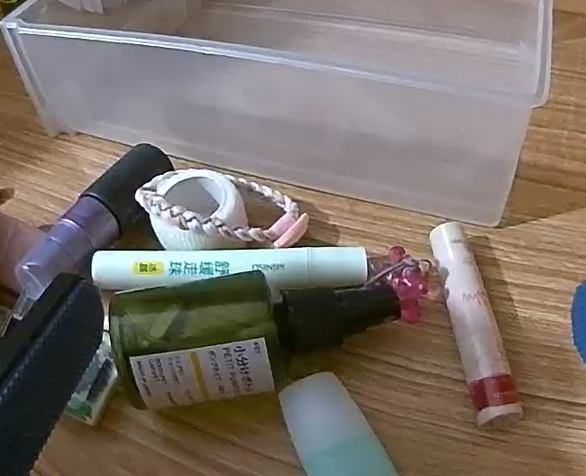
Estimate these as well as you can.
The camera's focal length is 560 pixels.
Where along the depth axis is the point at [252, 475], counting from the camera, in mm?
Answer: 176 mm or so.
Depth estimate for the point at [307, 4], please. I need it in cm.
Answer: About 35 cm from the camera.
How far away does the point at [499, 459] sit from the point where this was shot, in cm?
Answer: Maybe 17 cm.
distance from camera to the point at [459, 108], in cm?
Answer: The depth is 18 cm.
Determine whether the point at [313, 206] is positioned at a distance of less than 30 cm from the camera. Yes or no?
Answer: Yes
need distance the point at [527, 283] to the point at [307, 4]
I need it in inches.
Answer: My estimate is 9 in.
